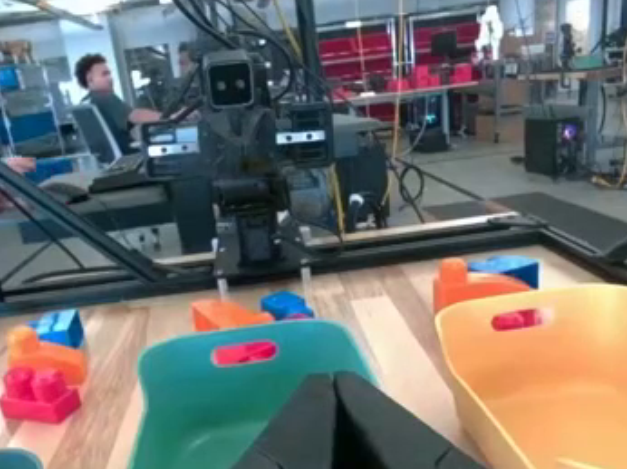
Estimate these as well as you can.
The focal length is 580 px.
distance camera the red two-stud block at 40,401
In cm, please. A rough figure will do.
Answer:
about 49 centimeters
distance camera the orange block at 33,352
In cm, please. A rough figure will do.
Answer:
about 54 centimeters
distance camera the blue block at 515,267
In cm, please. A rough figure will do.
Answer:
about 61 centimeters
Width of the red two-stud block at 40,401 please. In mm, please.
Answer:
about 44 millimeters
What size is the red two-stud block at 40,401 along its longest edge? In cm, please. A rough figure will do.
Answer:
about 7 centimeters
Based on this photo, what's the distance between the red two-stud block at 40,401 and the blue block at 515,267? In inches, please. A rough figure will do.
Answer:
about 19 inches
